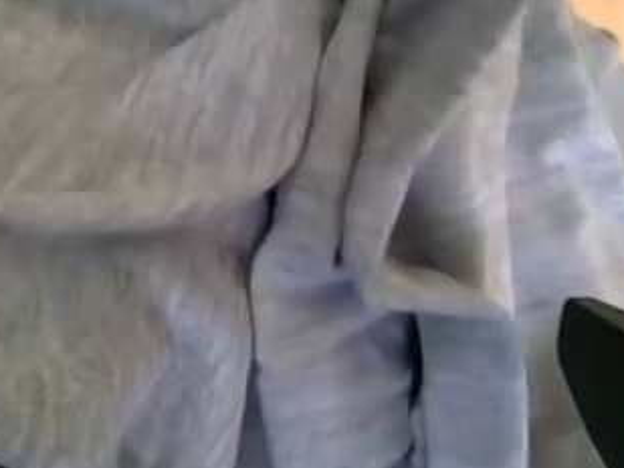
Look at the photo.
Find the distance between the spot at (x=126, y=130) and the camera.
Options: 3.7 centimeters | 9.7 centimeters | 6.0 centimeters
9.7 centimeters
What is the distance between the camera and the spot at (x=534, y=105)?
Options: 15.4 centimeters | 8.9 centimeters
15.4 centimeters
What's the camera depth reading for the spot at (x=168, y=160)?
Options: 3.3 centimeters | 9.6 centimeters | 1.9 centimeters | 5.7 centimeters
9.6 centimeters
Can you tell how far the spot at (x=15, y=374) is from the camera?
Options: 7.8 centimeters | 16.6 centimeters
7.8 centimeters
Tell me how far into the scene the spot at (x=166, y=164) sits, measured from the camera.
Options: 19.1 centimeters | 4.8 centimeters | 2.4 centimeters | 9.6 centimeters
9.6 centimeters
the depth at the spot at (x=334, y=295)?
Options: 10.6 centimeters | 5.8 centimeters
10.6 centimeters
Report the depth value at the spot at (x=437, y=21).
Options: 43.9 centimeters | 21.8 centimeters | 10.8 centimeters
10.8 centimeters
